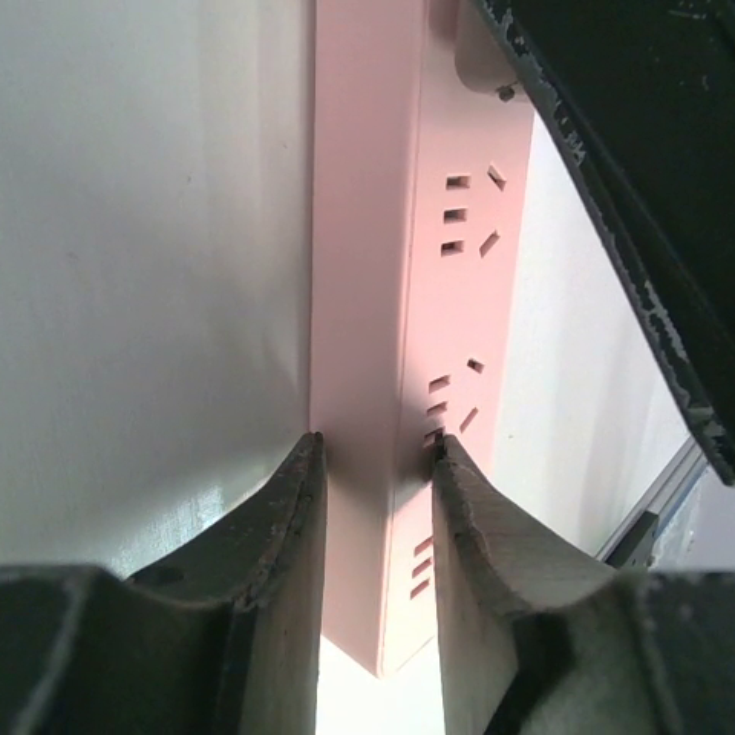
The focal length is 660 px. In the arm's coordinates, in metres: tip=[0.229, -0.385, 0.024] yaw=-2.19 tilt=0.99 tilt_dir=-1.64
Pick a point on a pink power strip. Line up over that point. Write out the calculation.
Pink power strip: at (418, 138)
Spot straight below the gripper: (380, 448)
Gap right in the image ≈ -0.003 m
Gap up in the image ≈ 0.068 m
Image right, in the arm's axes = (cos(yaw), sin(yaw)) = (cos(-2.19), sin(-2.19)) = (-0.580, -0.814)
Image up, in the arm's axes = (-sin(yaw), cos(yaw)) = (0.814, -0.580)
Move = gap right * image right + gap up * image up = -0.003 * (-0.580, -0.814) + 0.068 * (0.814, -0.580) = (0.057, -0.037) m
Target = tip + move = (0.229, -0.385) + (0.057, -0.037) = (0.286, -0.422) m
Length of the move = sqrt(0.057^2 + (-0.037)^2) = 0.068 m
Lined up to begin with (within 0.02 m)? 0.068 >= 0.02, so no
